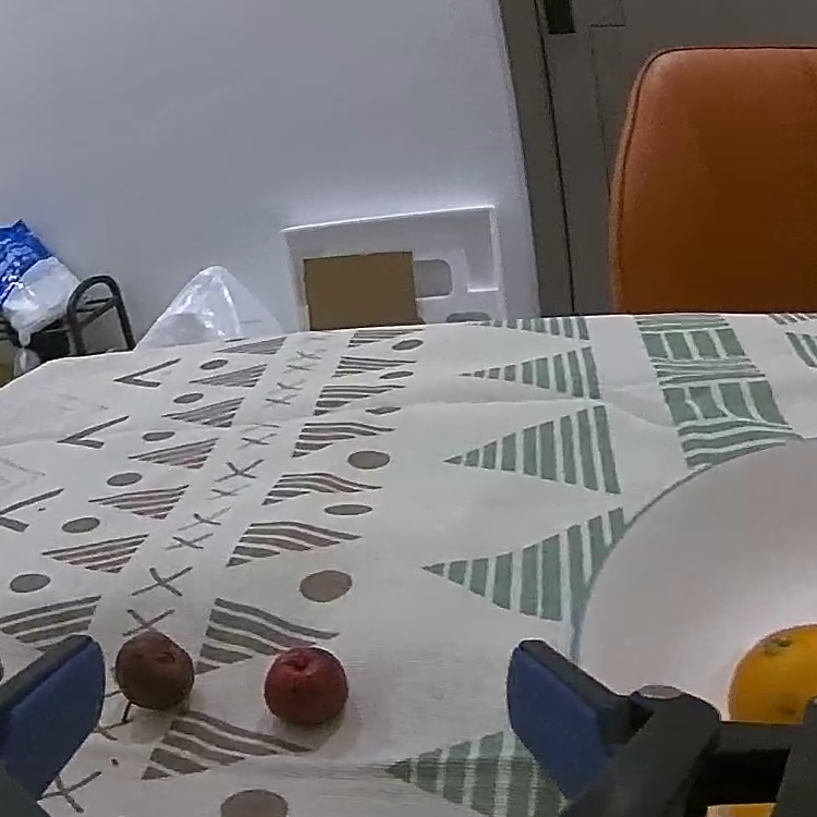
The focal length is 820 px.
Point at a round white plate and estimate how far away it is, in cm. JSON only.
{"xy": [760, 544], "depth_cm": 23.3}
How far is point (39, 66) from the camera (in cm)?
176.3
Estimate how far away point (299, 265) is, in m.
1.78
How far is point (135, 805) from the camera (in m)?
0.22
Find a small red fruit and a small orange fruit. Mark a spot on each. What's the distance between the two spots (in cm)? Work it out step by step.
Small red fruit: at (307, 681), depth ≈ 23.6 cm
Small orange fruit: at (791, 667), depth ≈ 16.7 cm
Offset across the image ≈ 11.8 cm
Depth offset = 23.6 - 16.7 = 6.9 cm
Total distance = √(offset across the image² + depth offset²) = √(11.8² + 6.9²) = 13.7 cm
